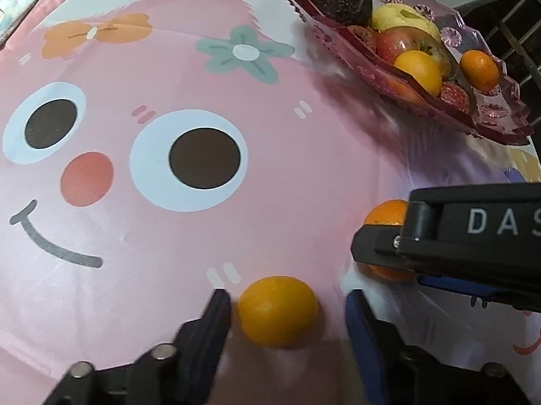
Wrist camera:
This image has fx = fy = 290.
Calling sorted(objects, key=lambda o: o.y) on pixel coordinates with y pointing down, which is last, the tangerine @ <385, 215> or the small smooth orange @ <277, 311>?
the small smooth orange

If the arm carries something sideways from the tangerine @ <385, 215> to the small smooth orange @ <277, 311>, which direction does it move across the picture, right or left?
left

Using only one horizontal arrow key, which one, right or left, walks a crosshair from the small smooth orange @ <277, 311> onto the tangerine @ <385, 215>?
right

As a diptych made by cutting this image in two, which panel omits the part of the cloth @ <143, 281>, left or right?
right

